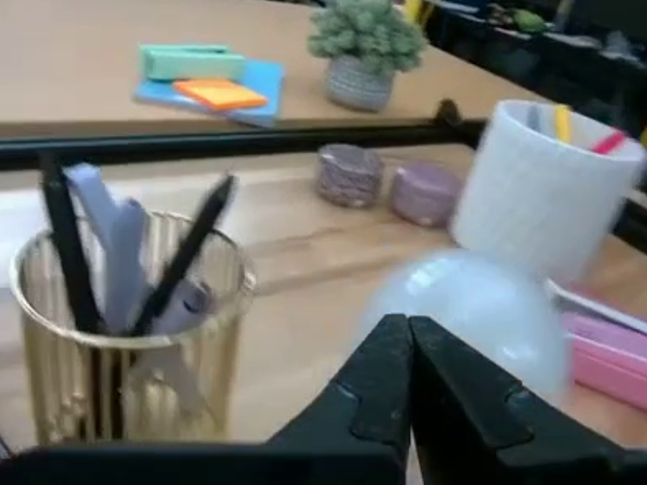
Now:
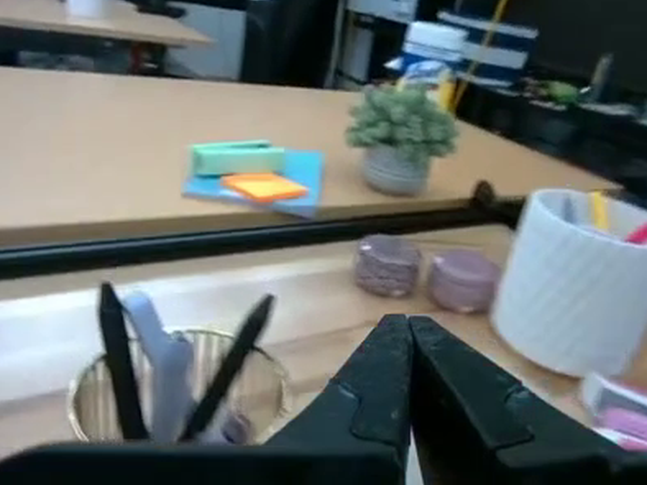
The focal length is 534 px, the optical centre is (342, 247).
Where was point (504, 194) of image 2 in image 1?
[468, 115]
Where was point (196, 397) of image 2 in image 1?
[152, 282]
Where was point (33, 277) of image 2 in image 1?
out of view
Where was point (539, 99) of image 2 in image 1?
[505, 27]
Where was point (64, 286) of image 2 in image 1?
[5, 185]
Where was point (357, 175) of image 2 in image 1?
[318, 87]
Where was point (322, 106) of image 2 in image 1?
[282, 18]
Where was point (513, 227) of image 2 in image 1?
[474, 146]
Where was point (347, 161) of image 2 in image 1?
[308, 73]
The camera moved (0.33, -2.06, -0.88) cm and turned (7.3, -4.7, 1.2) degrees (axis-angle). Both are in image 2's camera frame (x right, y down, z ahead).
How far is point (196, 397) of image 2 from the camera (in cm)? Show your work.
Same point in image 1: (152, 282)
Lens distortion: small
Without the rotation = (152, 282) rotated by (-7.3, 4.7, -1.2) degrees = (199, 353)
Parallax in y = 353 − 397 = -44 px
Pixels from centre = 353 − 247 = 106 px
Depth = (focal length × move down − pixels from centre × move ahead) ÷ parallax = (534 × (-2.06) − 106 × (-0.88)) ÷ (-44) = (-1100.04 − (-93.28)) ÷ (-44) = -1006.76 ÷ (-44) = 22.9 cm
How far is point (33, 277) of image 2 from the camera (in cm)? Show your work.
Same point in image 1: out of view, so can't triangulate
Estimated depth ≈ 42.0 cm
